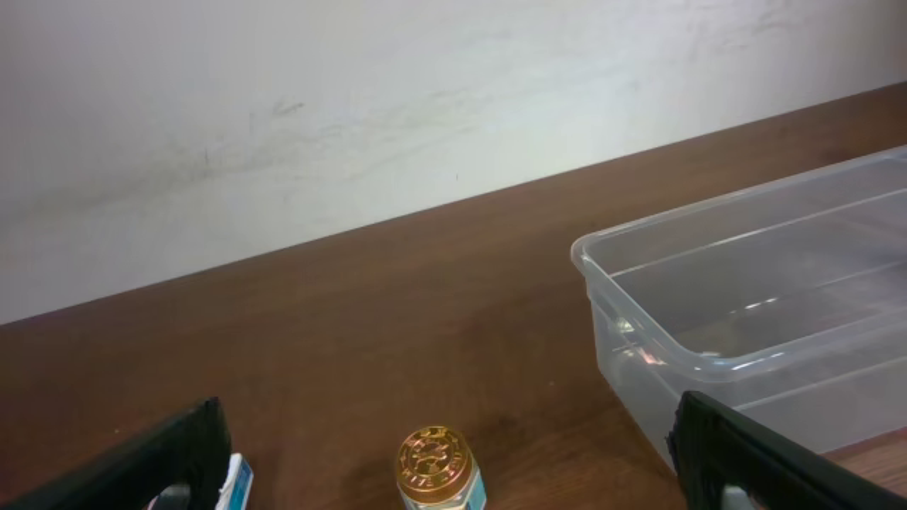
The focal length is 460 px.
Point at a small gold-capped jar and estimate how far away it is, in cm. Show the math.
Location: (440, 476)
Edge pixels: (396, 468), (478, 468)
Apparent size = 478 - 396 = 82 px
True size ≈ 4.1 cm
Depth = focal length × true size / apparent size = 460 × 4.1 / 82 = 23.0 cm
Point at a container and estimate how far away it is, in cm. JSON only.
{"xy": [747, 284], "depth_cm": 33.8}
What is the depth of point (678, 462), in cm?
9.4
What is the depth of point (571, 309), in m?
0.39
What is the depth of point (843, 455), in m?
0.24
